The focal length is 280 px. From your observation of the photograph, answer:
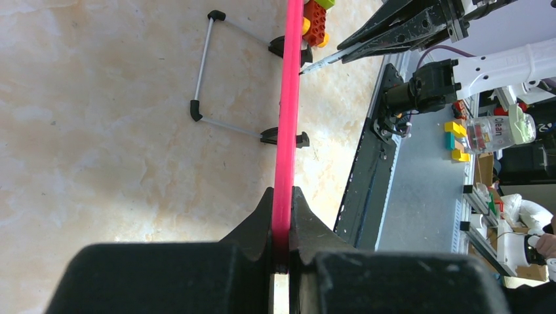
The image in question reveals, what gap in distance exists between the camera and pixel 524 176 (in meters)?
1.631

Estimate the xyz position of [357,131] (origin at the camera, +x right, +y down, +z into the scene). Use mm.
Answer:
(148, -50, 564)

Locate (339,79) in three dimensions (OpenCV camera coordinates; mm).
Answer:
(109, -150, 548)

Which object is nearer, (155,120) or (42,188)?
(42,188)

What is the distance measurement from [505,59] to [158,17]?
1.777 ft

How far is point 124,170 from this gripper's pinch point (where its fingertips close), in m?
0.215

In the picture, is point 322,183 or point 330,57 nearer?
point 330,57

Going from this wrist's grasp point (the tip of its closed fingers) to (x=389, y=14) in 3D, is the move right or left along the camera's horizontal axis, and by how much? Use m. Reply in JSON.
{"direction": "right", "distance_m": 0.107}

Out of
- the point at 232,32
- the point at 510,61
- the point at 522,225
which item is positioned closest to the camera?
the point at 232,32

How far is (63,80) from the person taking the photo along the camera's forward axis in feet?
0.867

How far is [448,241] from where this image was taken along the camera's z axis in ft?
2.545

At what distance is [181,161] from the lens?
0.329 metres

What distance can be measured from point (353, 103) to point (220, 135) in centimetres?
31.2

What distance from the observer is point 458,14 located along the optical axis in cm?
24.6

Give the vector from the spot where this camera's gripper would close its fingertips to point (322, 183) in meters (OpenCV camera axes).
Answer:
(0.067, 0.026, 0.332)

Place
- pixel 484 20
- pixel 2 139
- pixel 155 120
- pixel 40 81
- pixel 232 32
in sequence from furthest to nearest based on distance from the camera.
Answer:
pixel 484 20
pixel 232 32
pixel 155 120
pixel 40 81
pixel 2 139

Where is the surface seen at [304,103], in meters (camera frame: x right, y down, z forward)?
(0.037, -0.091, 0.477)

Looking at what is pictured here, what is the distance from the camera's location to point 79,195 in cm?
26.2

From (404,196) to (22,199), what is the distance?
2.138ft

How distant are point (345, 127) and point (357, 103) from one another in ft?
0.227

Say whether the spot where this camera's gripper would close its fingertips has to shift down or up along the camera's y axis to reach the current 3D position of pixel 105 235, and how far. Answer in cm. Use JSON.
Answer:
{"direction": "down", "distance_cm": 5.7}

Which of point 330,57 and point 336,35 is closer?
point 330,57

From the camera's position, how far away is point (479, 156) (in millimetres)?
1043

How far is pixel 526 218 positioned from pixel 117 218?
1451mm

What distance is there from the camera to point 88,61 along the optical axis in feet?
0.914

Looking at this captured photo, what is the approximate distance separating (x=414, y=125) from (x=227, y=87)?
1.757 feet

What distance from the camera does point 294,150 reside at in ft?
0.329
